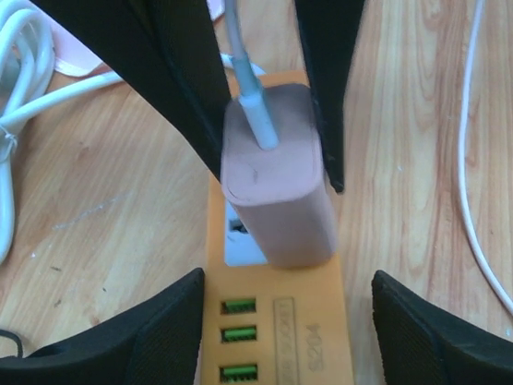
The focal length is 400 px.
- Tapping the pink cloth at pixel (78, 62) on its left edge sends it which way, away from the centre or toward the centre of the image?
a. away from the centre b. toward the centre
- b.
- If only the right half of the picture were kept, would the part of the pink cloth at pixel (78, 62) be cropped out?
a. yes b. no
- a.
